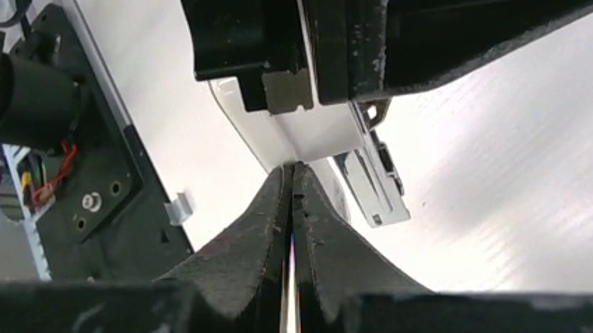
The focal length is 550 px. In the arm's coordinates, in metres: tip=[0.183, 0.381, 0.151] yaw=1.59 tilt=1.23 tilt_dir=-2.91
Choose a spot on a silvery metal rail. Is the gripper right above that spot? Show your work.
Silvery metal rail: pixel (374, 179)
Spot straight below the gripper: (442, 217)
Error right in the image ~ 0.018 m, after correcting for the viewing angle (in raw pixels, the point is left of the landing spot)
Error up in the image ~ 0.001 m
Image right, in the arm's axes = (cos(yaw), sin(yaw)) = (cos(1.59), sin(1.59)) = (-0.019, 1.000)
Image up, in the arm's axes = (-sin(yaw), cos(yaw)) = (-1.000, -0.019)
Move = error right * image right + error up * image up = 0.018 * (-0.019, 1.000) + 0.001 * (-1.000, -0.019) = (-0.001, 0.018) m
New position = tip + move = (0.183, 0.381) + (-0.001, 0.018) = (0.182, 0.399) m
Length of the move = sqrt((-0.001)**2 + 0.018**2) = 0.018 m
Lined up (within 0.02 m)? 0.018 < 0.02, so yes
